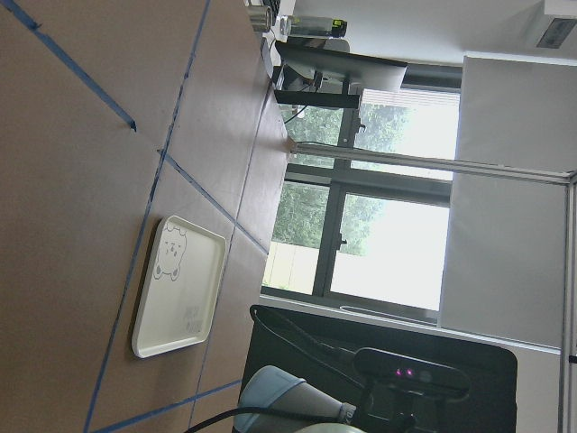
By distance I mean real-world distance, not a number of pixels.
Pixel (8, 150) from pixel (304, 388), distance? 0.364 m.
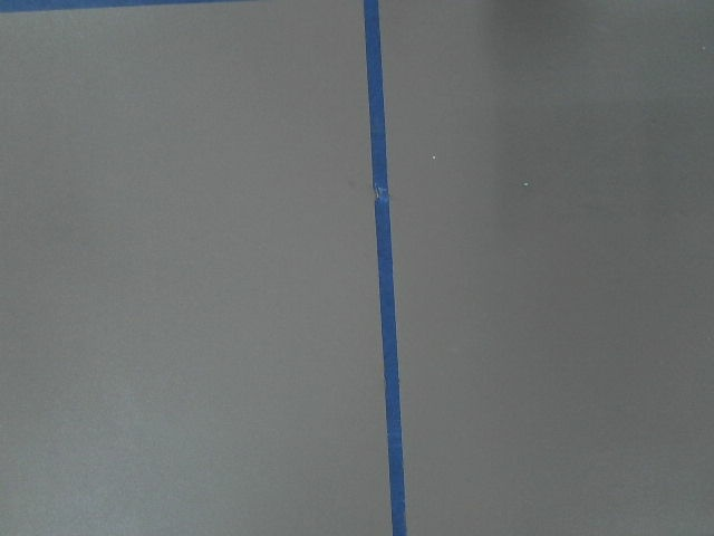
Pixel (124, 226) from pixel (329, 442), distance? 0.202 m.
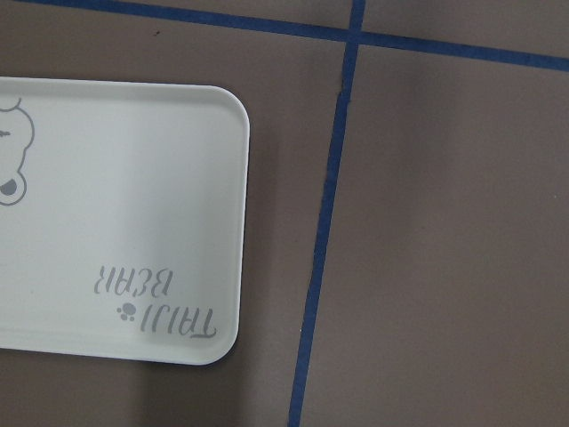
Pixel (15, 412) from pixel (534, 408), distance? 0.437 m.
